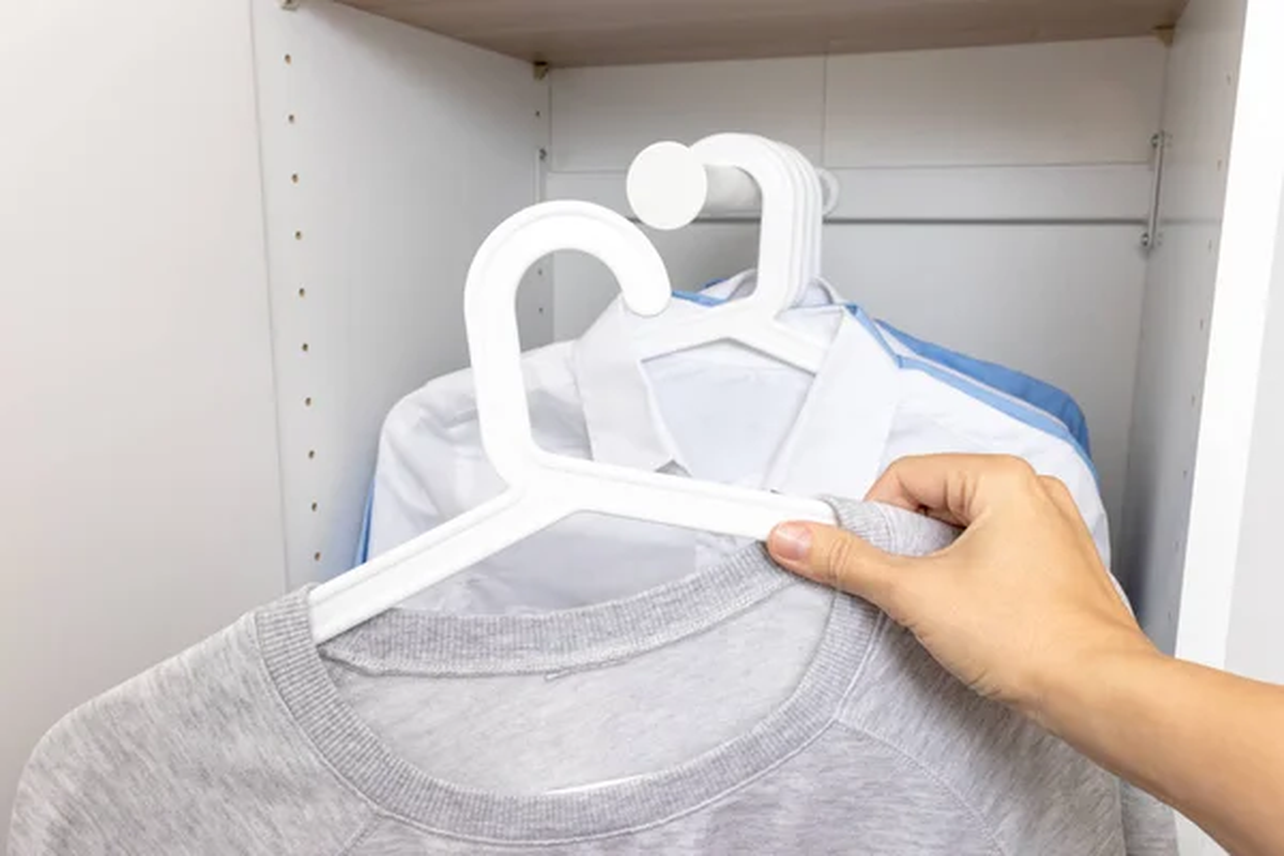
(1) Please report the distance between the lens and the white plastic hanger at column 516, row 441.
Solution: approximately 27.4 inches
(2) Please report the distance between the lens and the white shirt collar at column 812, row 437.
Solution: approximately 35.4 inches
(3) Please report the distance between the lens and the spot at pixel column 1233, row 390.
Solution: approximately 28.4 inches
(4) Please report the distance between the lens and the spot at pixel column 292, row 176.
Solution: approximately 36.1 inches
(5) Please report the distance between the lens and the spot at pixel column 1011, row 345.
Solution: approximately 44.0 inches
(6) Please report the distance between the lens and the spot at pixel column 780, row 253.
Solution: approximately 35.6 inches
